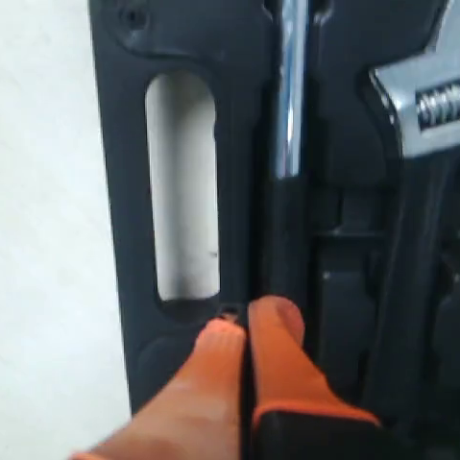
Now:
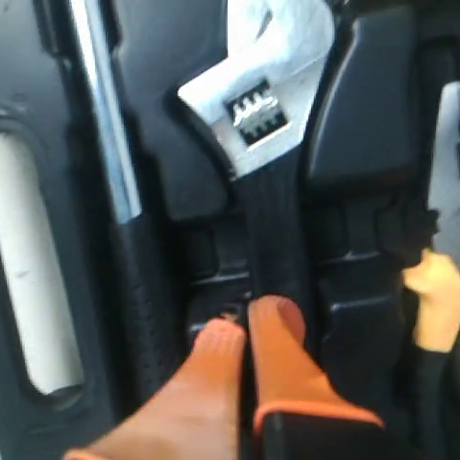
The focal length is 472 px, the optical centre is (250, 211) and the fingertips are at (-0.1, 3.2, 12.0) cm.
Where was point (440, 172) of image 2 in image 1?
out of view
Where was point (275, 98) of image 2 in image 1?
out of view
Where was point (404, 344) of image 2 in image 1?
out of view
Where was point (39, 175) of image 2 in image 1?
[216, 119]
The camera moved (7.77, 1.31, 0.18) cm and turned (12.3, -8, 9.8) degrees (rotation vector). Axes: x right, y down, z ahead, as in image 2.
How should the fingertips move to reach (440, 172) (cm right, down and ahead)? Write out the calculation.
Match in image 1: out of view, so can't triangulate
Depth ≈ 14.5 cm
Right of the camera = (x − centre x) × depth ÷ focal length = (440 − 250) × 14.5 ÷ 472 = 5.8 cm
Down from the camera = (y − centre y) × depth ÷ focal length = (172 − 211) × 14.5 ÷ 472 = -1.2 cm
Offset = (right, down, depth) − fingertips = (5.8, -1.2, 14.5) − (-0.1, 3.2, 12.0) = (5.9, -4.4, 2.5) cm
Would closing now pinch that exact spot? no
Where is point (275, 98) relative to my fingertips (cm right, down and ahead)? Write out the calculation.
Match in image 1: out of view, so can't triangulate
Depth ≈ 14.3 cm
Right of the camera = (x − centre x) × depth ÷ focal length = (275 − 250) × 14.3 ÷ 472 = 0.8 cm
Down from the camera = (y − centre y) × depth ÷ focal length = (98 − 211) × 14.3 ÷ 472 = -3.4 cm
Offset = (right, down, depth) − fingertips = (0.8, -3.4, 14.3) − (-0.1, 3.2, 12.0) = (0.9, -6.6, 2.3) cm
Would closing now pinch that exact spot? no
